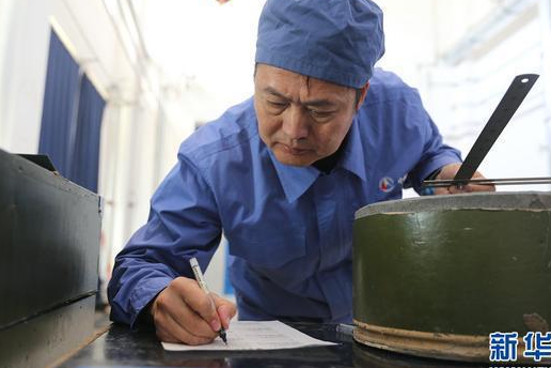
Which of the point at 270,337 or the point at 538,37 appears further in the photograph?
the point at 538,37

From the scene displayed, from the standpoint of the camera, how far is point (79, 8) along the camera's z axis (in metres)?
3.33

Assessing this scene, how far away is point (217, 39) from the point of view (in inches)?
162

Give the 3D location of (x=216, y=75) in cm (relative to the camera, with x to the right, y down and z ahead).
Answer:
(-53, -97, 438)

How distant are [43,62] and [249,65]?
1.98 meters

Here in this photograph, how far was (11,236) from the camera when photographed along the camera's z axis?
544mm

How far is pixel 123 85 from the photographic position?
454cm

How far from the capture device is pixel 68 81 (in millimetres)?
3391

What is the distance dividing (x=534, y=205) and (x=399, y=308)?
0.22 m

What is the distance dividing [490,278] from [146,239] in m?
0.69

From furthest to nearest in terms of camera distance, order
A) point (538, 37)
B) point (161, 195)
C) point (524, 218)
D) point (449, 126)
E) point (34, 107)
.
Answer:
point (449, 126), point (538, 37), point (34, 107), point (161, 195), point (524, 218)

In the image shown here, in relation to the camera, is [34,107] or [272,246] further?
[34,107]

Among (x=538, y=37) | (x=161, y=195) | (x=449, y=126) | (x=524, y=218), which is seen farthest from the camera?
(x=449, y=126)

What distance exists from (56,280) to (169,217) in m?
0.36

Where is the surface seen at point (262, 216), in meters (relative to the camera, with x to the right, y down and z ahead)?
(-0.03, 0.07, 1.10)

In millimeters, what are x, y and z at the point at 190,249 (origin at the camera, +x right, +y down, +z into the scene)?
(-185, 143, 1075)

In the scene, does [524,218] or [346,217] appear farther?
[346,217]

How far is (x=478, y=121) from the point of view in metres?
3.76

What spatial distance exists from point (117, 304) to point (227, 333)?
22cm

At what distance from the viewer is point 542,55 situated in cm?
277

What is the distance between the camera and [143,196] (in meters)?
4.63

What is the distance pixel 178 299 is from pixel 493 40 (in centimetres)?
349

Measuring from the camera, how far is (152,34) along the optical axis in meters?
4.14
